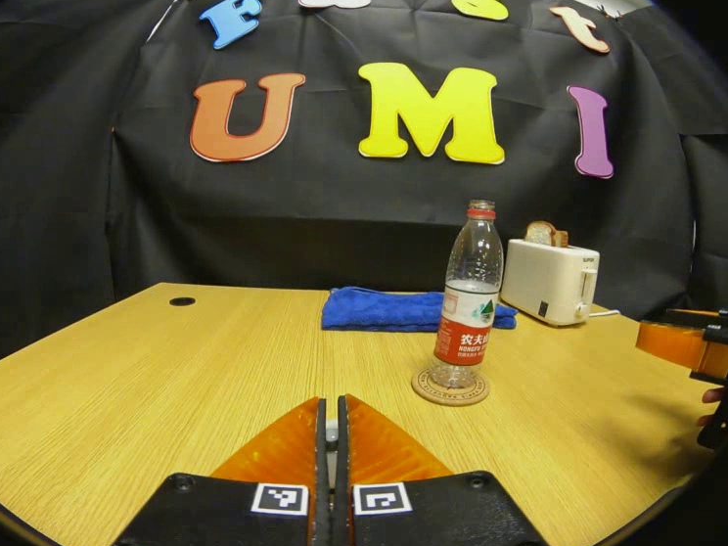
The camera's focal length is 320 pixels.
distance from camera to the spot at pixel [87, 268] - 56.9 centimeters
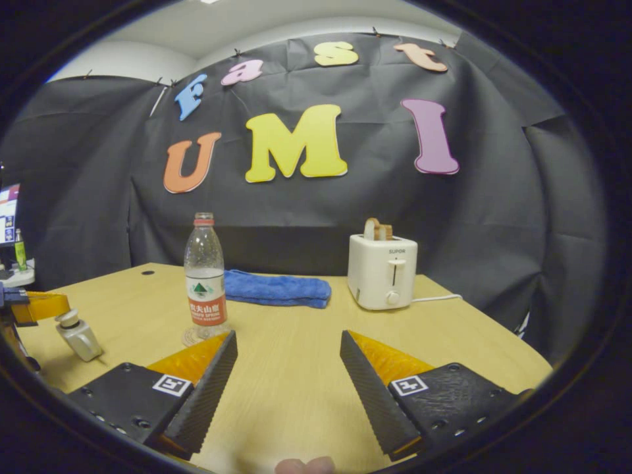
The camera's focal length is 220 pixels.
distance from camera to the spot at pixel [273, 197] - 71.4 centimeters
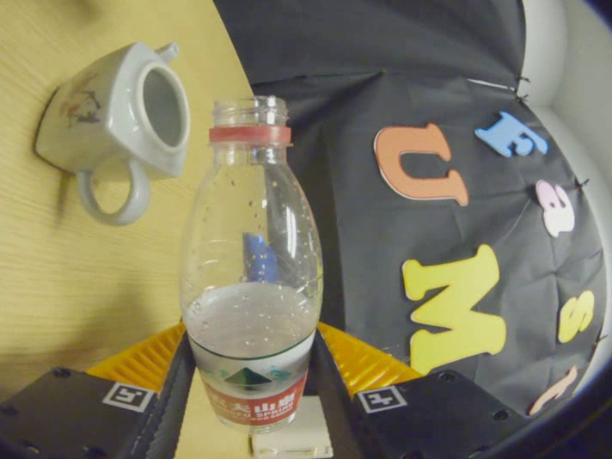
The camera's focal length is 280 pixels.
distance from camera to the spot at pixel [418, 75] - 73.3 centimeters
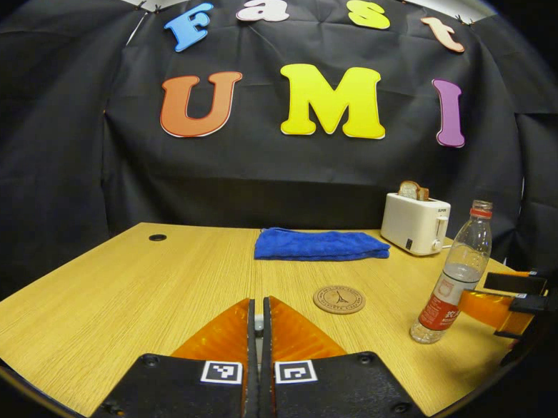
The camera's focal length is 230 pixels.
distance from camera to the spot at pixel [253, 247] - 57.1 centimeters
